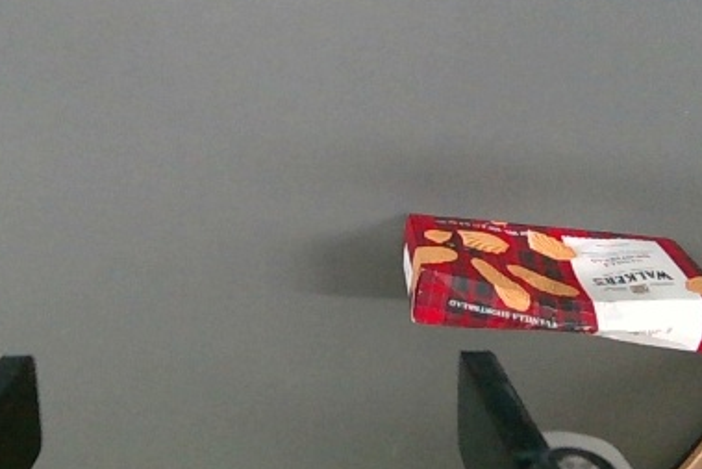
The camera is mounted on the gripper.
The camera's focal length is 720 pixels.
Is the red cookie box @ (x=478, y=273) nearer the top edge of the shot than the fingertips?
yep
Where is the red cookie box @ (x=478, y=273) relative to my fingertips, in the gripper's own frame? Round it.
0.14 metres to the right, then 0.10 metres down, then 0.32 metres forward
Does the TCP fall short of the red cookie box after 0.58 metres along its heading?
nope
